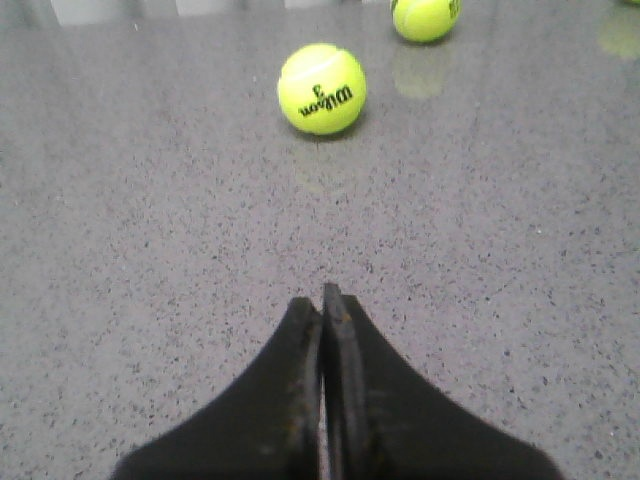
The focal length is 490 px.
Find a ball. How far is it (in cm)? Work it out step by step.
Location: (323, 82)
Edge pixels: (312, 132), (331, 45)
Size in the image = sqrt((331 - 312)^2 + (132 - 45)^2) = 89 px
Physical size: about 6.6 cm
Depth = focal length * physical size / size in the image = 490 * 6.6 / 89 = 36.3 cm
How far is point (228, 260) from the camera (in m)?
0.312
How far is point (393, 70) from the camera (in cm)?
47.3
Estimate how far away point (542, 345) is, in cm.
24.6
